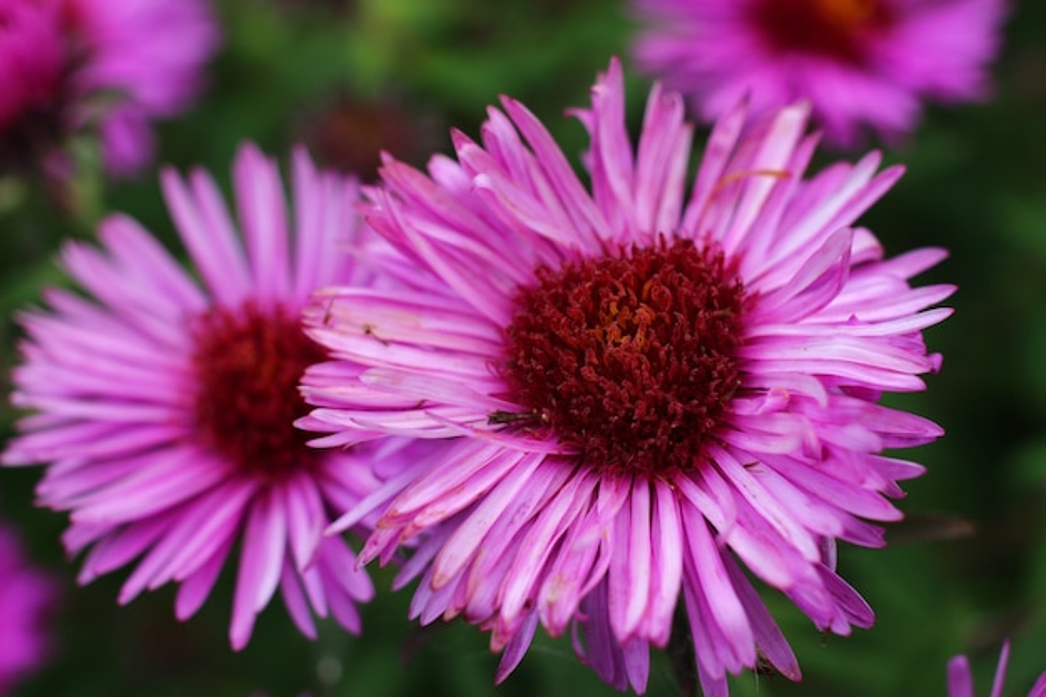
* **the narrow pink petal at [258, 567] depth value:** 129 millimetres
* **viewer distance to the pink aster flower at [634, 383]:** 119 millimetres
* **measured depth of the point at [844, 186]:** 123 millimetres
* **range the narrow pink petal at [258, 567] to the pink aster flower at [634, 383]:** 30 millimetres
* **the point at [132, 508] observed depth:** 131 millimetres
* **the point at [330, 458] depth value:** 133 millimetres
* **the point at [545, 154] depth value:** 121 millimetres
